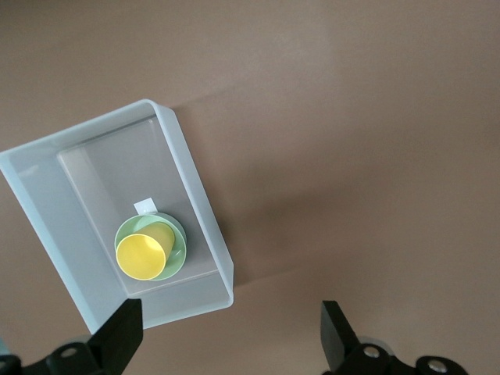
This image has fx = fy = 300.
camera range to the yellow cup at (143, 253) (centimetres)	46
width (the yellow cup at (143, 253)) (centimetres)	9
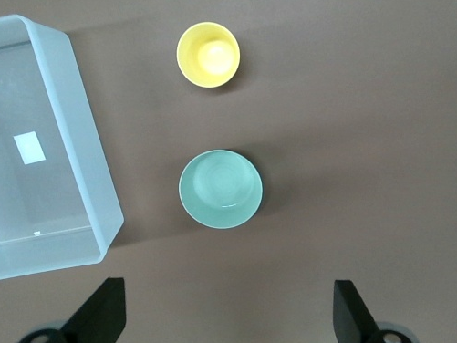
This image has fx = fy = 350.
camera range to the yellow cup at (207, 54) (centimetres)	51
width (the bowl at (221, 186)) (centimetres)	12
